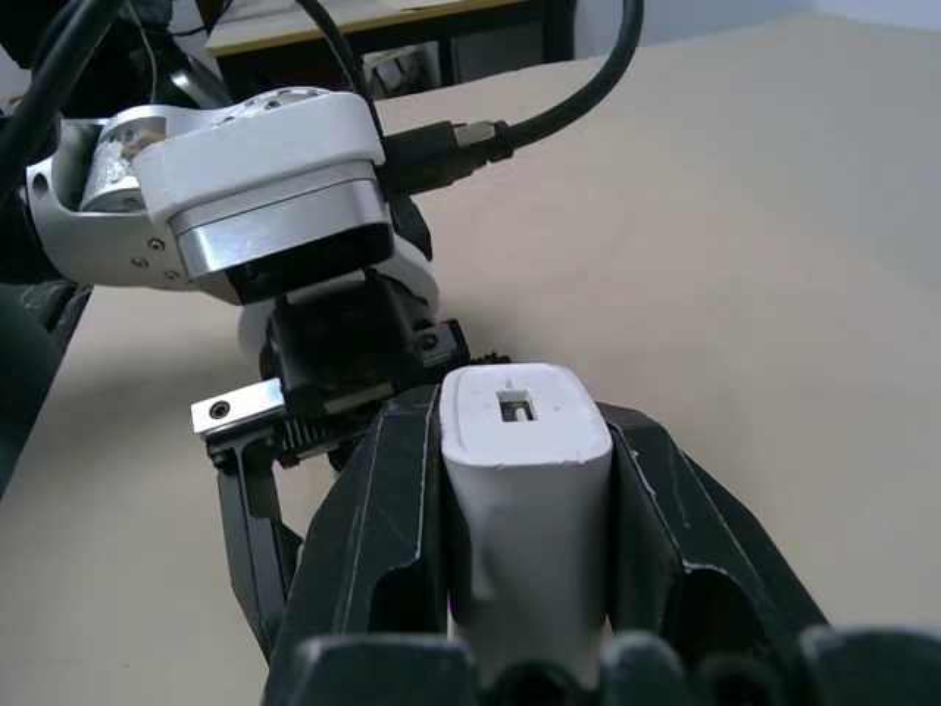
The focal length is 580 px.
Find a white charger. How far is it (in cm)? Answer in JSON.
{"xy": [524, 433], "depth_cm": 7.4}
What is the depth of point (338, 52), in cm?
17.6
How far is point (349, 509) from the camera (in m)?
0.06
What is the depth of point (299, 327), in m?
0.16
